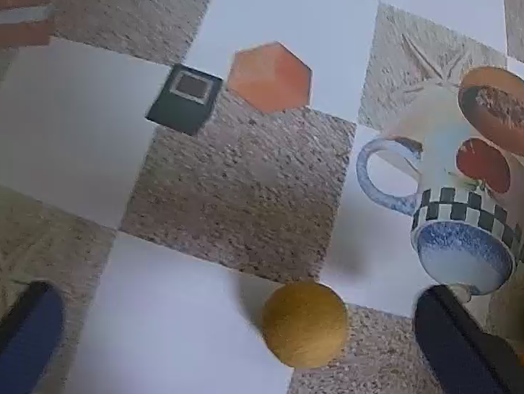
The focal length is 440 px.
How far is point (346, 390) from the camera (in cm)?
12.3
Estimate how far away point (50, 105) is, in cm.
15.1
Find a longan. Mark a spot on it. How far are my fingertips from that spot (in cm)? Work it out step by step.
Where the fingertips would meet: pixel (234, 272), depth ≈ 13.1 cm
Longan: pixel (305, 323), depth ≈ 11.2 cm
Forward = object depth - fingertip depth = 11.2 - 13.1 = -1.9 cm
Right of the fingertips ≈ 1.9 cm
Down from the fingertips ≈ 1.0 cm
Straight-line distance = √(forward² + right² + down²) = √((-1.9)² + 1.9² + 1.0²) = 2.9 cm
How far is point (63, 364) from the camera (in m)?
0.12
